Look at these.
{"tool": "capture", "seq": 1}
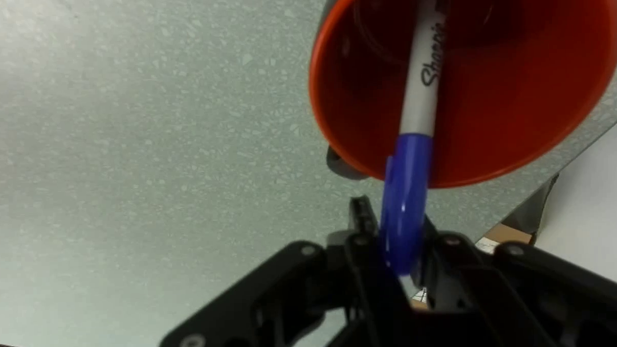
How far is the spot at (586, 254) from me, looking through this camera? 46 cm.
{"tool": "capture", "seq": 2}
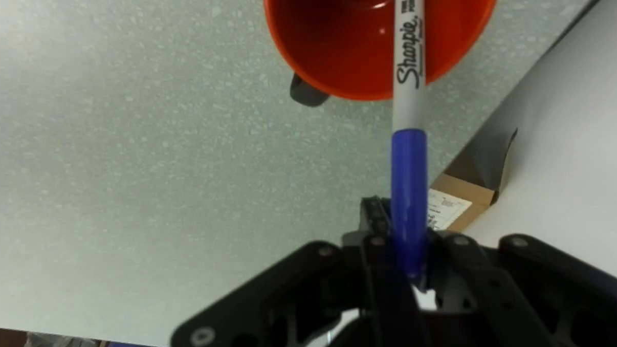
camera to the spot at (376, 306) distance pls 9 cm.
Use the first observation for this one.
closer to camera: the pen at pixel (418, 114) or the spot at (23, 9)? The pen at pixel (418, 114).
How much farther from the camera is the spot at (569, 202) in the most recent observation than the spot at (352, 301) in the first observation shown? 36 cm.
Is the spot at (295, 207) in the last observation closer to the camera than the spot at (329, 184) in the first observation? No.
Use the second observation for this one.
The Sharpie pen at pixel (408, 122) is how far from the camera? 14 cm.
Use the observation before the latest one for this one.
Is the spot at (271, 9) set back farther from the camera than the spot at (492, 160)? Yes.
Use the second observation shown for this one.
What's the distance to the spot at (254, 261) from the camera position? 45 cm.
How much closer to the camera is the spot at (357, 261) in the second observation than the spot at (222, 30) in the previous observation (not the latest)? 7 cm.
